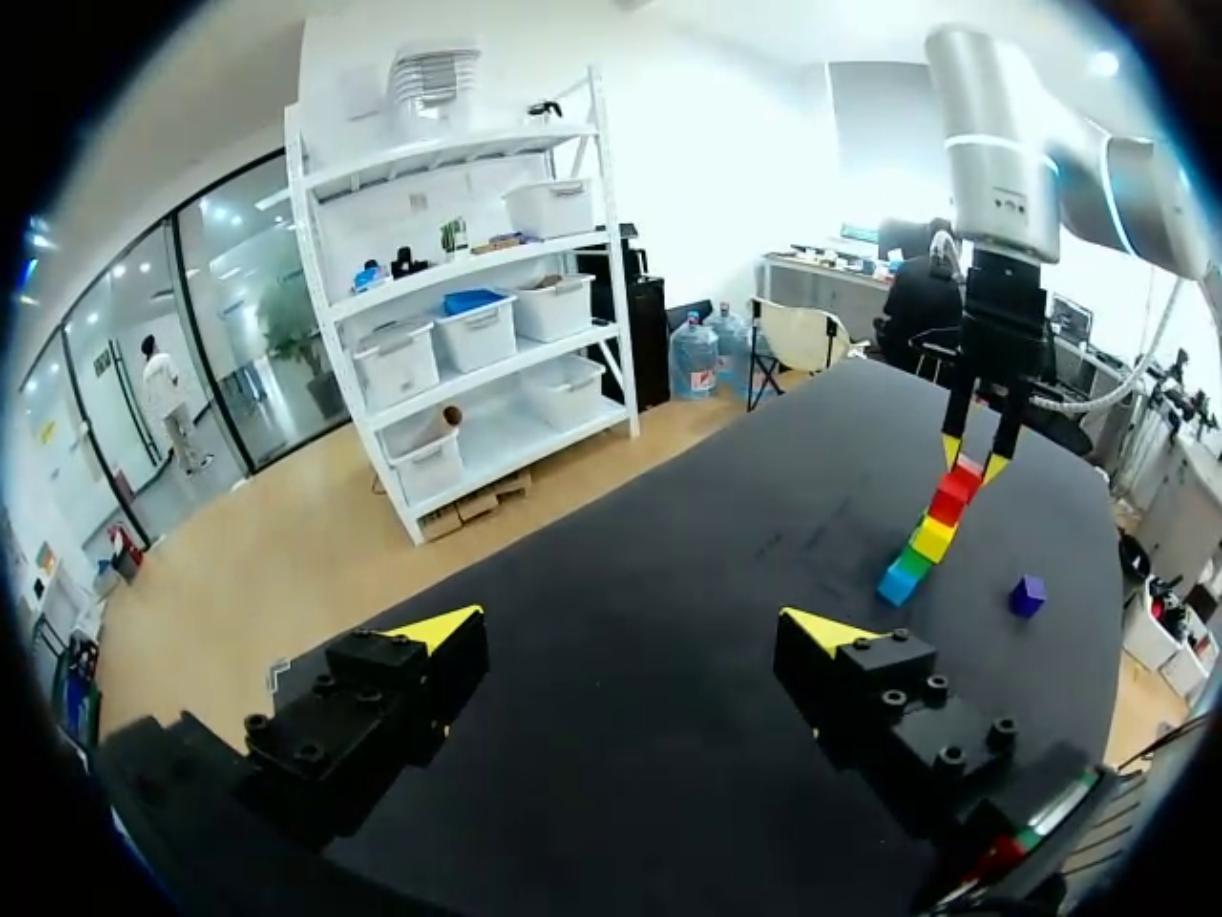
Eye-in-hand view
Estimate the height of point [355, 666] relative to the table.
~9.4 inches
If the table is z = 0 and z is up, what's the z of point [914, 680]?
~8.9 inches
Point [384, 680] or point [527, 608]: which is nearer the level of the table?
point [527, 608]
